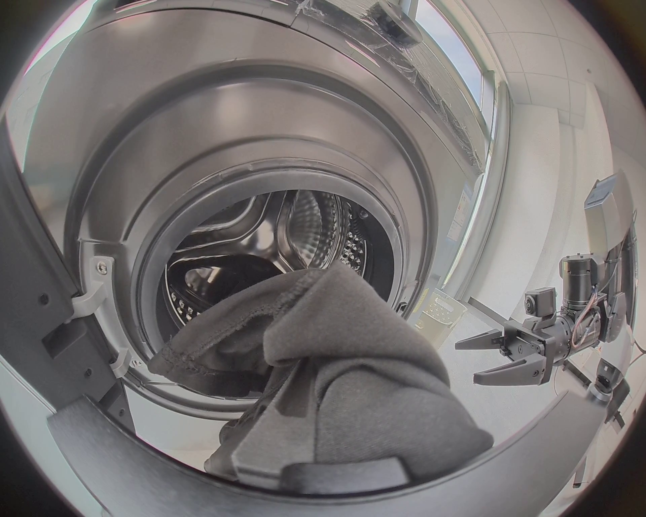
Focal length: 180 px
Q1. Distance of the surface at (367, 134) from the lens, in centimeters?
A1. 13.0 centimeters.

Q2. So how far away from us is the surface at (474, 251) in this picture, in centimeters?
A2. 151.7 centimeters.

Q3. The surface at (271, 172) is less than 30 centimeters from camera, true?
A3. Yes.

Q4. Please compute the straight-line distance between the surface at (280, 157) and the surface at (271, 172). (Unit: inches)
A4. 0.5 inches.

